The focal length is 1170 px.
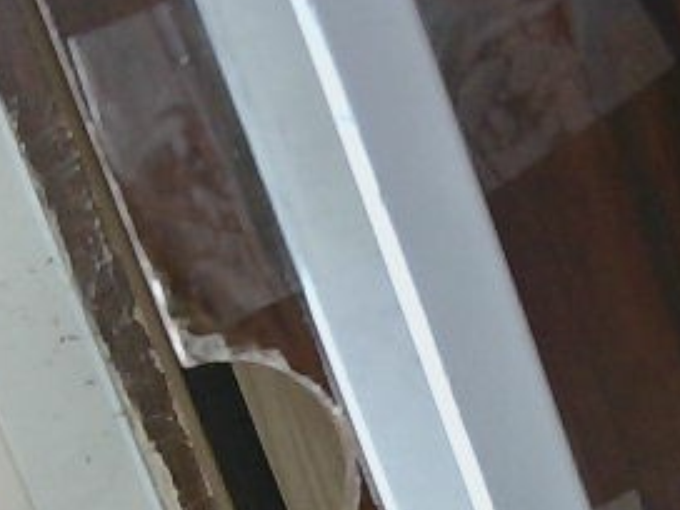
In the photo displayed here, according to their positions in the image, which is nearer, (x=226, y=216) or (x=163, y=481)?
(x=226, y=216)

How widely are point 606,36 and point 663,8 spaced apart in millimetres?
16

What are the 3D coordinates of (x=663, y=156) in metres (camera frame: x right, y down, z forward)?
(0.076, -0.023, 0.272)

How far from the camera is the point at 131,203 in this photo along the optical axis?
0.835 ft

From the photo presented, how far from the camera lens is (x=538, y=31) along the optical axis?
27.0 centimetres

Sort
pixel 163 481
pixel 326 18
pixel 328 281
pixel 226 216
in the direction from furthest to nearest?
1. pixel 163 481
2. pixel 226 216
3. pixel 328 281
4. pixel 326 18

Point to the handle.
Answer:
(386,271)

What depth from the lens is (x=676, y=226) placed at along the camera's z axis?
10.70 inches

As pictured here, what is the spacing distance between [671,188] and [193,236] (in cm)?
11.2

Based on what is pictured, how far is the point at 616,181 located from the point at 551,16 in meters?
0.040

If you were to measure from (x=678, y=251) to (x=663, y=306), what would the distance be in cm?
1.3

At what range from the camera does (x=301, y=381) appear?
24.2 centimetres

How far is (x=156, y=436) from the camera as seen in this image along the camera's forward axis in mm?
264

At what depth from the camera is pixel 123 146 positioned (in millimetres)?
249

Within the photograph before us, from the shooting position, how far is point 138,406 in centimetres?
26.4

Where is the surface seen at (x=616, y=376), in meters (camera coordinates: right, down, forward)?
(0.065, 0.028, 0.269)

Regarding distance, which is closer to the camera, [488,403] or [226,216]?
[488,403]

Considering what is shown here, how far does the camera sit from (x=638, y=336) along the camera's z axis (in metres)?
0.270
